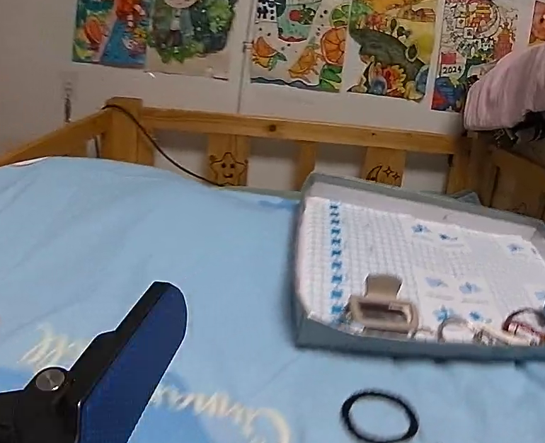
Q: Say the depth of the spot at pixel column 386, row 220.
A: 537 mm.
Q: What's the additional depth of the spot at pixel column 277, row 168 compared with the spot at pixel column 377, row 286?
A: 891 mm.
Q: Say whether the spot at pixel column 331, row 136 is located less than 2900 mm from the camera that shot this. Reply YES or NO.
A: YES.
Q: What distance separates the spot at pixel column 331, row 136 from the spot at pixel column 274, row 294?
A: 873 mm.
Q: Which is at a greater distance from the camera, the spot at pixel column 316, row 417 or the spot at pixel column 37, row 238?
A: The spot at pixel column 37, row 238.
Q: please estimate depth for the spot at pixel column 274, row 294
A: 405 mm.
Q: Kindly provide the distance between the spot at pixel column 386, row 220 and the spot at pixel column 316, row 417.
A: 300 mm.
